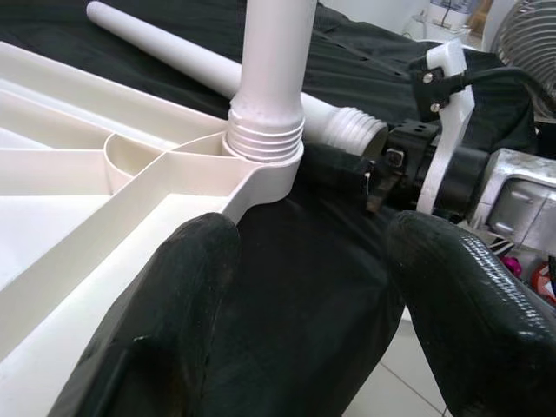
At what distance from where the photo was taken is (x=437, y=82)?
0.201m

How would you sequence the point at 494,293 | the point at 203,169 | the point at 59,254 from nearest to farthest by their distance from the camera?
the point at 494,293 → the point at 59,254 → the point at 203,169

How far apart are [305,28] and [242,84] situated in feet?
0.176

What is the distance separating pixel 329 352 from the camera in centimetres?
21.3

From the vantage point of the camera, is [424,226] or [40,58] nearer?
[424,226]

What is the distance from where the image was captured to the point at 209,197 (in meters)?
0.236

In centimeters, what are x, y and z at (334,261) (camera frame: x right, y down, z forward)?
(3.8, 3.8, 25.1)

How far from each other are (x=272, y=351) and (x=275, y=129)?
0.140m

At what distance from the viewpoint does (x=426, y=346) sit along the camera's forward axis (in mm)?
77

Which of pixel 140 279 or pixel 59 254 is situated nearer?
pixel 140 279

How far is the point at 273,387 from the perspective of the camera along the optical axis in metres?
0.189

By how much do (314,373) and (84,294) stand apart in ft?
0.432

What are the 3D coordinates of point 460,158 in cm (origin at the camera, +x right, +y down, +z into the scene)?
(10.9, -3.0, 21.1)

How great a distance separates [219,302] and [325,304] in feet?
0.527

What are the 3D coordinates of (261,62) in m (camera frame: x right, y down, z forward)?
(-0.012, -0.089, 0.215)

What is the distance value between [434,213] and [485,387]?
0.177 meters

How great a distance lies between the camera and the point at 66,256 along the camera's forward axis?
166 millimetres

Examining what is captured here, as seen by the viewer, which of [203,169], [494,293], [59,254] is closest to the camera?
[494,293]

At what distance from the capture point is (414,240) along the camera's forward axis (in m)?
0.082

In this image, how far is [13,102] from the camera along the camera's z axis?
0.817 feet

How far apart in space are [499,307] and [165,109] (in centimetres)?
27.0

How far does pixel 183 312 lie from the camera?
6.0 cm
